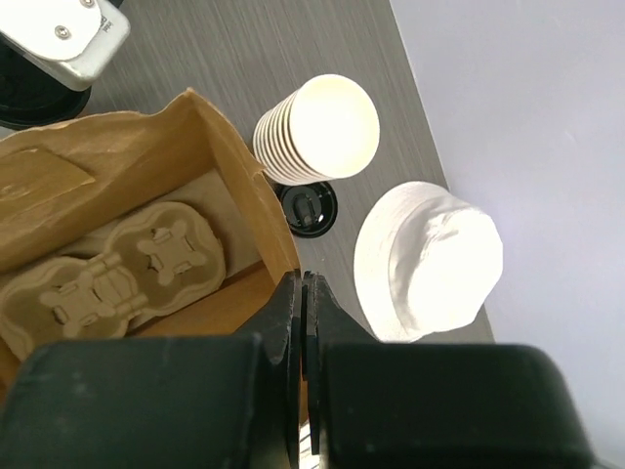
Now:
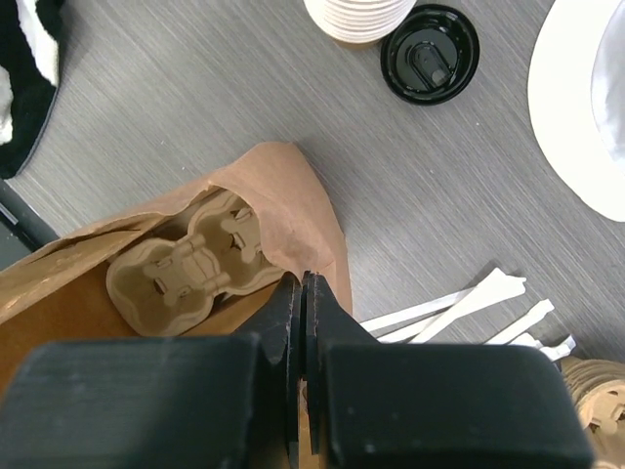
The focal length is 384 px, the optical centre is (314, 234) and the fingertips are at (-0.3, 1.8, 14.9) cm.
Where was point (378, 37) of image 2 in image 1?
[286, 184]
